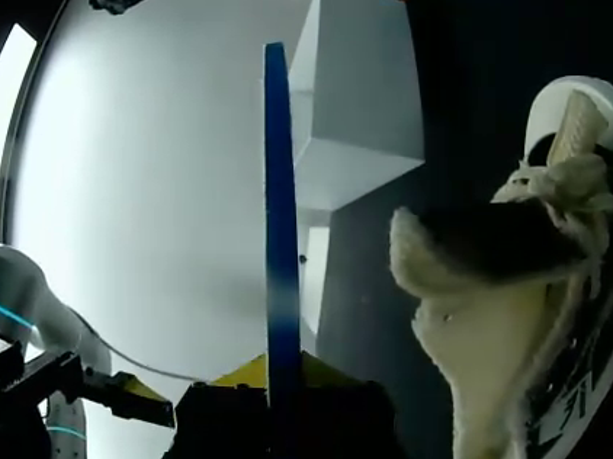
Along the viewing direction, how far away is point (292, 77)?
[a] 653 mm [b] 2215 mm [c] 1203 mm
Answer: a
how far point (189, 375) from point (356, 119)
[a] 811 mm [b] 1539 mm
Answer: b
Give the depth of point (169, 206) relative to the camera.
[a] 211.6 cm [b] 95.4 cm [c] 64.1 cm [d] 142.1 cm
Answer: d
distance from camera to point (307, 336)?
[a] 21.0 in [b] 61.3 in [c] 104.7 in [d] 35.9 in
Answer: b
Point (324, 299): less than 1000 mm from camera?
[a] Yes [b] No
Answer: a
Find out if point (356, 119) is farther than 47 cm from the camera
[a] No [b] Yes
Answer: a
